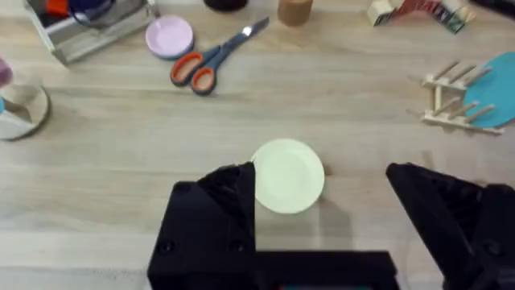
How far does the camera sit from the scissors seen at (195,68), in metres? 0.490
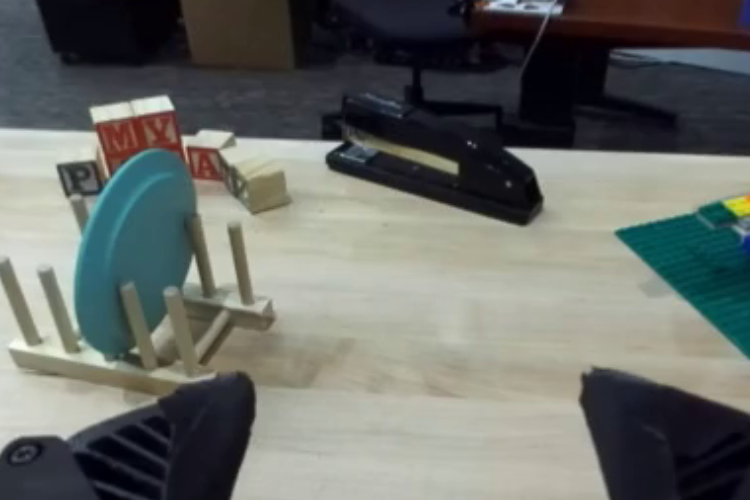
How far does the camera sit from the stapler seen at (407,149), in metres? 0.564
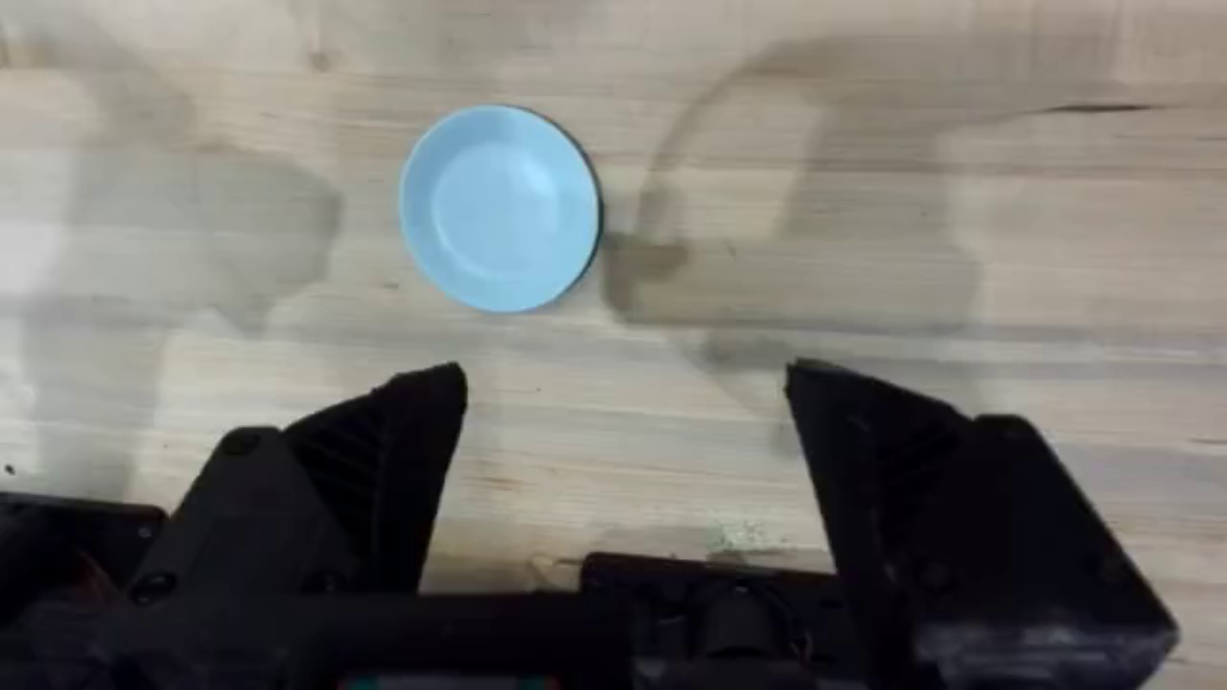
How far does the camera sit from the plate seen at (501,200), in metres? 0.392
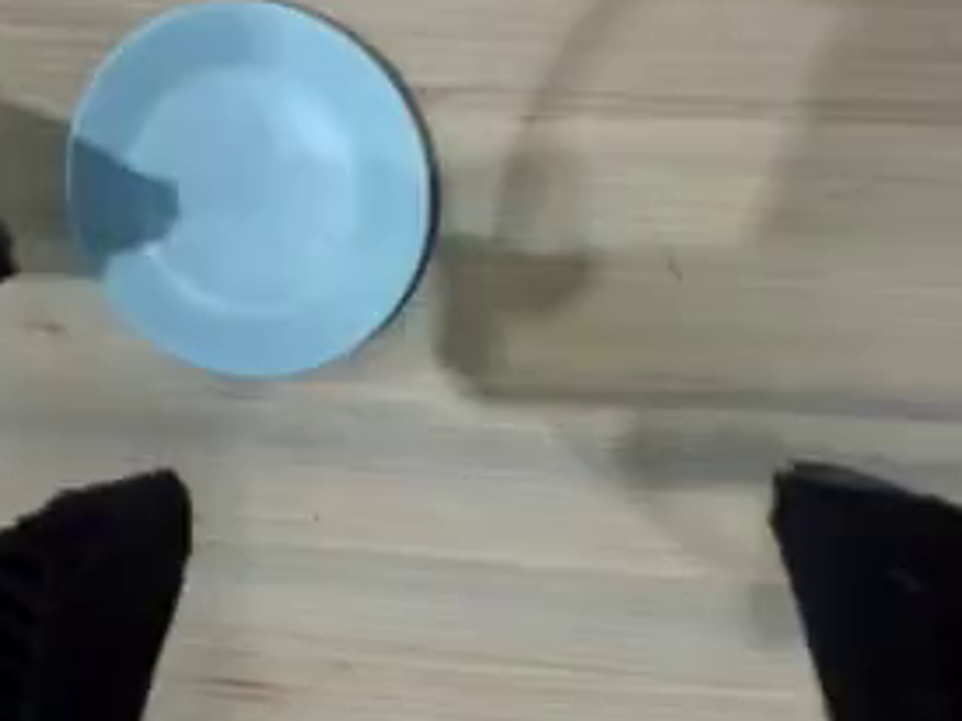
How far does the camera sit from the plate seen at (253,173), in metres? 0.392
